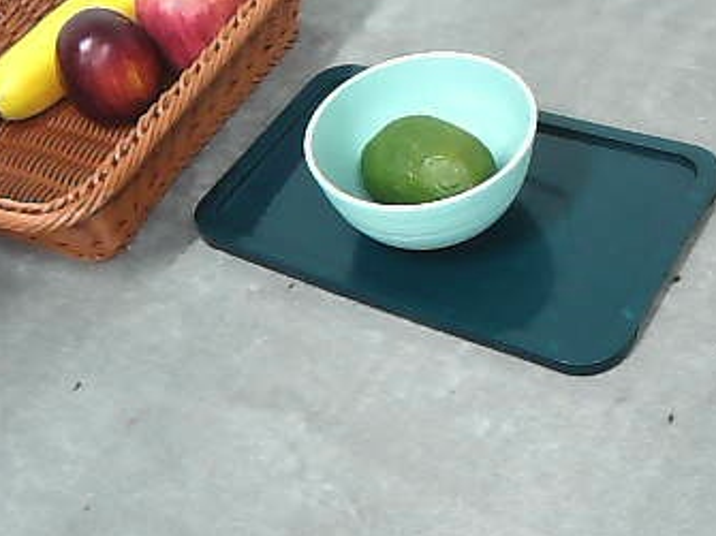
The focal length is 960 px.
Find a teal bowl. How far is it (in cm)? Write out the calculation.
Location: (467, 90)
Edges: (334, 208), (523, 83)
Apparent size = √((523 − 334)² + (208 − 83)²) = 227 px
Real size ≈ 11.7 cm
Depth = focal length × real size / apparent size = 960 × 11.7 / 227 = 49.5 cm
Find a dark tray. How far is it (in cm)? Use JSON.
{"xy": [556, 285], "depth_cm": 49.0}
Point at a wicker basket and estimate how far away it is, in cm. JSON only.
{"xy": [75, 203], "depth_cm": 48.8}
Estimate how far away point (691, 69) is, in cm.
57.5
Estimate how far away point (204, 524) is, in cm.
44.0
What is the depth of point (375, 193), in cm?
50.5
